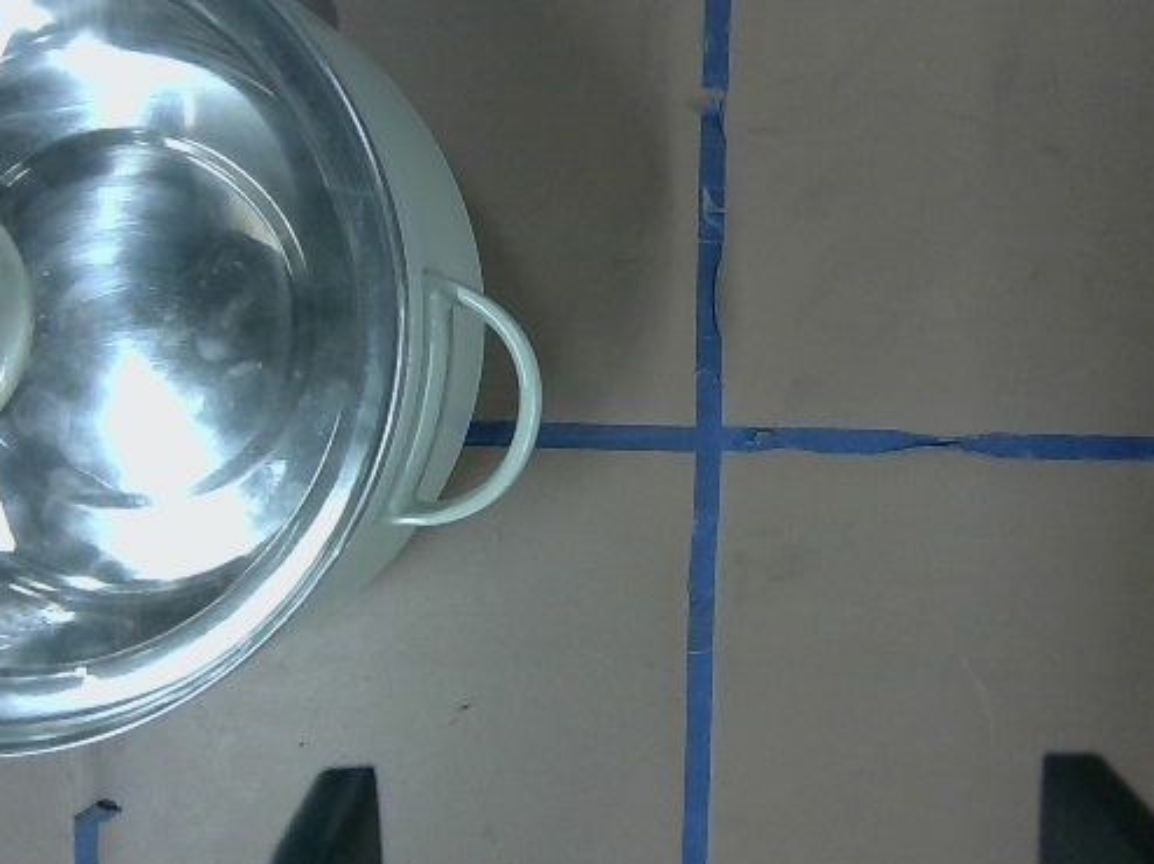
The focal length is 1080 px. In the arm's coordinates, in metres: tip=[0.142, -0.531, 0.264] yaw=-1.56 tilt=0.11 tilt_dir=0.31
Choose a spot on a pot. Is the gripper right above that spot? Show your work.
Pot: at (183, 316)
Spot straight below the gripper: (677, 548)
Error right in the image ≈ -0.167 m
Error up in the image ≈ 0.088 m
Image right, in the arm's axes = (cos(yaw), sin(yaw)) = (cos(-1.56), sin(-1.56)) = (0.011, -1.000)
Image up, in the arm's axes = (-sin(yaw), cos(yaw)) = (1.000, 0.011)
Move = error right · image right + error up · image up = -0.167 · (0.011, -1.000) + 0.088 · (1.000, 0.011) = (0.086, 0.168) m
Goal = tip + move = (0.142, -0.531) + (0.086, 0.168) = (0.228, -0.363) m
Distance to move = √(0.086² + 0.168²) = 0.189 m
Lined up (within 0.02 m)? 0.189 ≥ 0.02, so no
